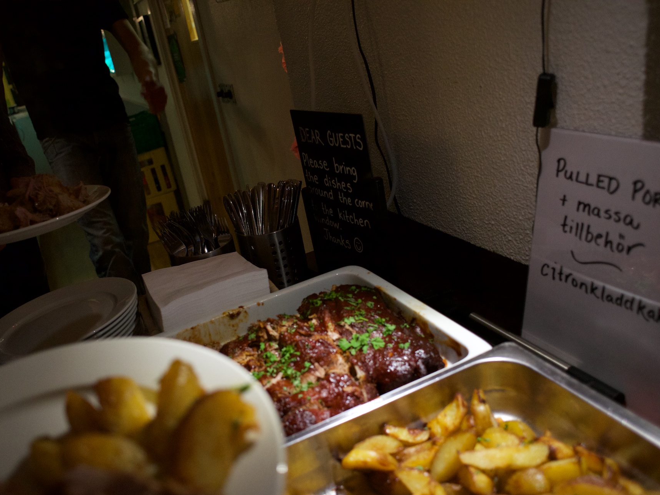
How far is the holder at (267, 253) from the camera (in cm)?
115.0
